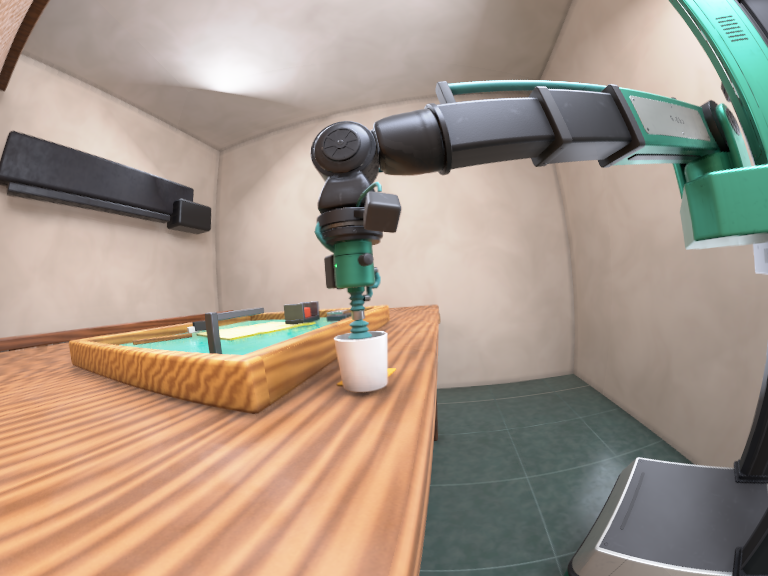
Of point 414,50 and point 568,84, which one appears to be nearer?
point 568,84

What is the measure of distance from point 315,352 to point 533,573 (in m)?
0.875

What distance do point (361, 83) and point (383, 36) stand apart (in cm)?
53.9

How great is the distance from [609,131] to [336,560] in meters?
0.448

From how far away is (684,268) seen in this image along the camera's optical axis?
0.736 metres

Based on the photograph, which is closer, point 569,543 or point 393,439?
point 393,439

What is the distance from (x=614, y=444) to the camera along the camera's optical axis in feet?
3.012

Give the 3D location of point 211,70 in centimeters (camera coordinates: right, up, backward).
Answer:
(-121.2, 152.8, -137.3)

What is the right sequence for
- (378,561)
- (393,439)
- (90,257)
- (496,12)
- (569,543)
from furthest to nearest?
(90,257)
(496,12)
(569,543)
(393,439)
(378,561)

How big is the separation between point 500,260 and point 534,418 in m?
1.167

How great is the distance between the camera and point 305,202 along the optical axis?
2.358 metres

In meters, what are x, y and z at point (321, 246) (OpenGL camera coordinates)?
(-0.514, 0.342, -2.333)

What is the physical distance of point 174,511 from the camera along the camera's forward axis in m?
0.089

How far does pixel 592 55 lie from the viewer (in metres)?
0.957

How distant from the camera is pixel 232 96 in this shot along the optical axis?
1739 millimetres

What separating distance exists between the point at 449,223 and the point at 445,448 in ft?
5.134

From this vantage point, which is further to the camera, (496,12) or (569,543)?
(496,12)

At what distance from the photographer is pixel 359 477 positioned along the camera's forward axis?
0.457 feet

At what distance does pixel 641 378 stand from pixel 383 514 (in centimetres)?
169.0

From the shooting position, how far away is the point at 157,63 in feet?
3.566

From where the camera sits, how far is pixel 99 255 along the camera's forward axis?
1.281m

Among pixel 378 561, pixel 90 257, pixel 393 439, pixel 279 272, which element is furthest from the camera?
pixel 279 272

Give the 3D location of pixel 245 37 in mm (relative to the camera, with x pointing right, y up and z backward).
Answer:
(-861, 1558, -1175)
